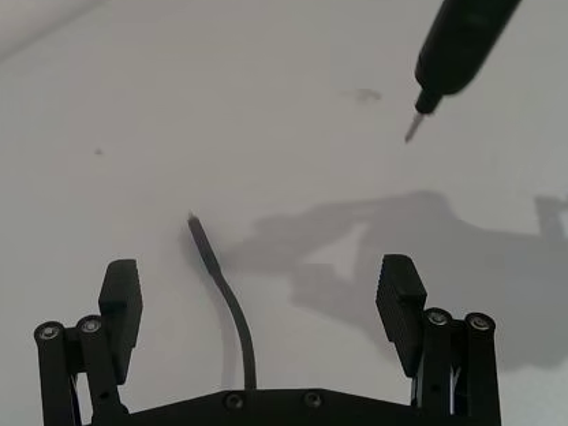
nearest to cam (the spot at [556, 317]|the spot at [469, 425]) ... the spot at [469, 425]
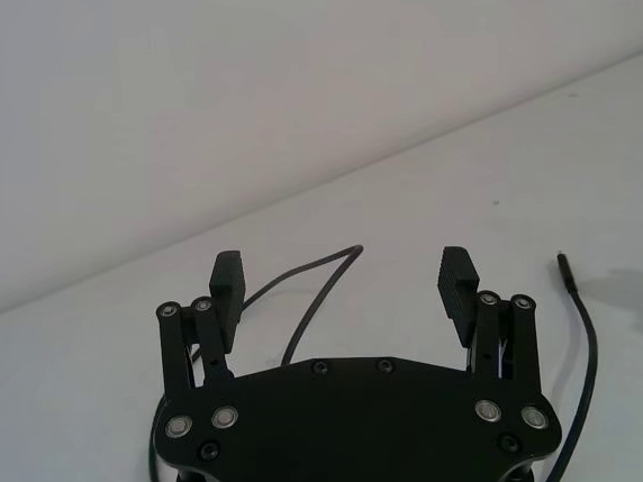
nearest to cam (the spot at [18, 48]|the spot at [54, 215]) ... the spot at [18, 48]
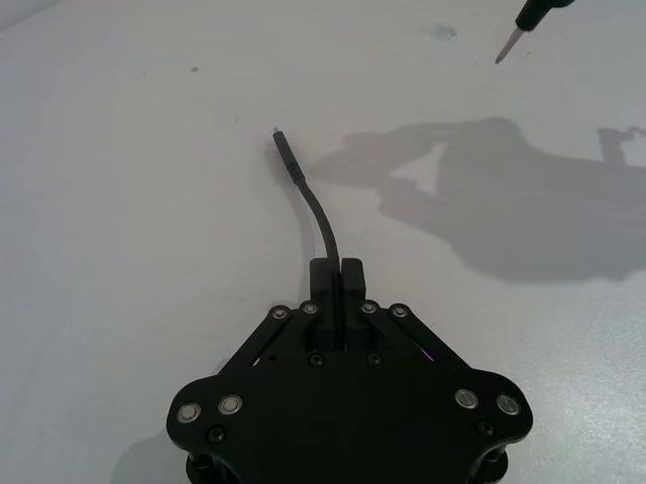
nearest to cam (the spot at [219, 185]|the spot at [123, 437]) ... the spot at [123, 437]
